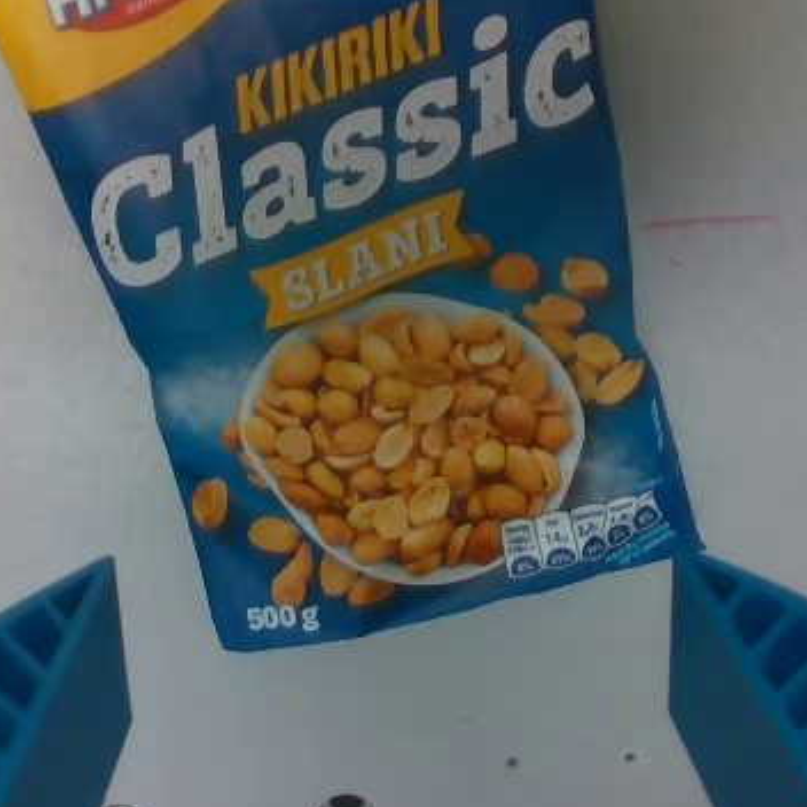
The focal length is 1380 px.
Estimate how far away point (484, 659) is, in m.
0.34
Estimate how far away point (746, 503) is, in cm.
32.6
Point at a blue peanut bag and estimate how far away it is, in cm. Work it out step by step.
Pixel: (326, 138)
Edges: (108, 288), (622, 192)
Span in pixels = sqrt((622 - 108)**2 + (288 - 192)**2) = 523 px
Actual span ~ 10.7 cm
Distance = focal length * actual span / span in pixels = 1380 * 10.7 / 523 = 28.2 cm
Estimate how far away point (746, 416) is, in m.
0.32
